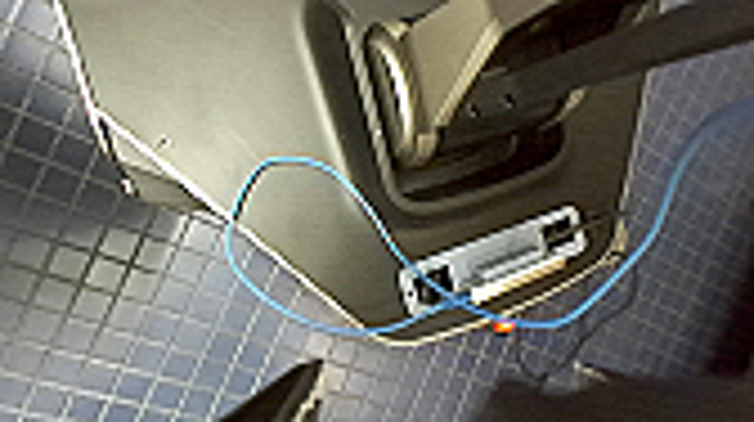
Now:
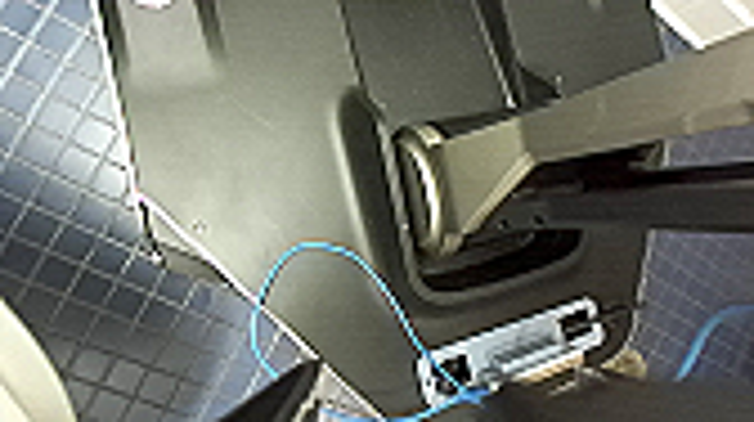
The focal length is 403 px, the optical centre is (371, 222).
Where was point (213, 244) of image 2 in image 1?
[181, 162]
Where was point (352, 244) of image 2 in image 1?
[324, 155]
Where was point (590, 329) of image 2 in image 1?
[571, 239]
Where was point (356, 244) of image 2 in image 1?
[329, 155]
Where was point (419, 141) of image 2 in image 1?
[388, 37]
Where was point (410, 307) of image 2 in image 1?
[388, 217]
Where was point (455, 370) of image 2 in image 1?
[438, 280]
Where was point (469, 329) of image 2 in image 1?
[450, 240]
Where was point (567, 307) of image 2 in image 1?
[548, 217]
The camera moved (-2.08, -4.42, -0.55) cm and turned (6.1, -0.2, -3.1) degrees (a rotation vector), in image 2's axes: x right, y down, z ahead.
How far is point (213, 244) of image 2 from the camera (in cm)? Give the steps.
Same point in image 1: (181, 162)
Lens distortion: small
Without the rotation = (181, 162) rotated by (-6.1, 0.2, 3.1) degrees = (187, 195)
Disparity in y = 195 - 244 = -49 px
Pixels from centre = 195 - 222 = -27 px
Depth = (focal length · move down - pixels from centre · move ahead) / disparity = (403 · (-4.42) - (-27) · (-0.55)) / (-49) = (-1781.26 - 14.85) / (-49) = -1796.11 / (-49) = 36.7 cm
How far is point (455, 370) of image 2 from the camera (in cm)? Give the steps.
Same point in image 1: (438, 280)
Lens distortion: small
Without the rotation = (438, 280) rotated by (-6.1, 0.2, 3.1) degrees = (436, 328)
Disparity in y = 328 - 370 = -42 px
Pixels from centre = 328 - 222 = 106 px
Depth = (focal length · move down - pixels from centre · move ahead) / disparity = (403 · (-4.42) - 106 · (-0.55)) / (-42) = (-1781.26 - (-58.3)) / (-42) = -1722.96 / (-42) = 41.0 cm
